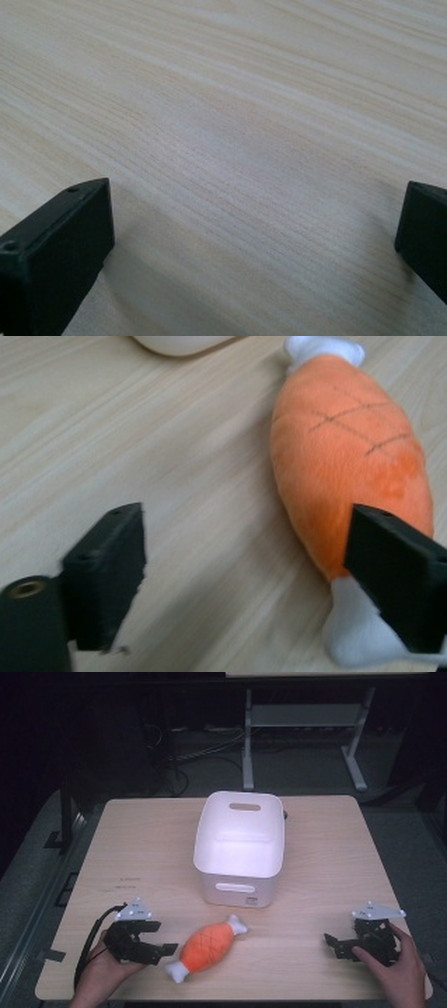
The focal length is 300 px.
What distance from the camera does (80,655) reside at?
124 mm

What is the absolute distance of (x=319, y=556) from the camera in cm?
13.2

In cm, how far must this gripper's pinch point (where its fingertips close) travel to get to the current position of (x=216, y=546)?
4.3

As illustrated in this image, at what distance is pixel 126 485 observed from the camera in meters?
0.157

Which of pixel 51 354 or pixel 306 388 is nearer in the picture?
pixel 306 388

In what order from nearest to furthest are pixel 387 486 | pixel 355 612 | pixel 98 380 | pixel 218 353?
pixel 355 612
pixel 387 486
pixel 98 380
pixel 218 353

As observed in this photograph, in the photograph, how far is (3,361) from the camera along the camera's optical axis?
0.172m

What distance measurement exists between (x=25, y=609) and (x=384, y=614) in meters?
0.084

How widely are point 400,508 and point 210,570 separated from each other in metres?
0.087

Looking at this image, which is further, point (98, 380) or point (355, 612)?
point (98, 380)

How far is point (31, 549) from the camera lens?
0.136 meters

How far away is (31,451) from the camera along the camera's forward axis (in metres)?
0.154

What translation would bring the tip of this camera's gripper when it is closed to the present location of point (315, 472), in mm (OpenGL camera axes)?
(31, 21, -18)

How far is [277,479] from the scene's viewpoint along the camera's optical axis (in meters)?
0.149

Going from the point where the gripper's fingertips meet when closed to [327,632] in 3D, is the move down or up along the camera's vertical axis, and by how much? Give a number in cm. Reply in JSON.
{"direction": "down", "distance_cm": 3.6}

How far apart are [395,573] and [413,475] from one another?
0.226 ft

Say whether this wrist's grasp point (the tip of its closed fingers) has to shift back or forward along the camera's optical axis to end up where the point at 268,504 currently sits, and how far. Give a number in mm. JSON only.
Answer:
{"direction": "forward", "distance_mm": 54}

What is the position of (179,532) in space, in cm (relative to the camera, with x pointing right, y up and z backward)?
(-2.2, -1.4, -15.2)

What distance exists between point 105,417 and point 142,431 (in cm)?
2.3

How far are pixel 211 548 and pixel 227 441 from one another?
65 millimetres

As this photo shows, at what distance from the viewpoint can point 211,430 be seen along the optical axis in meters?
0.180

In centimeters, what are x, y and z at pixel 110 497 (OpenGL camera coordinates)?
(-5.7, 0.3, -15.3)

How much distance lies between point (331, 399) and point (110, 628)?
0.432ft

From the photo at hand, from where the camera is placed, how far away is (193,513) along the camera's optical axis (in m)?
0.158

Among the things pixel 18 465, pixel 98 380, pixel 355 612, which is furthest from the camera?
pixel 98 380

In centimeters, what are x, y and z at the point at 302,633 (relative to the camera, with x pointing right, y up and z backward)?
(3.7, -6.1, -14.4)

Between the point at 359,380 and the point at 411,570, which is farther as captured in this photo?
the point at 359,380
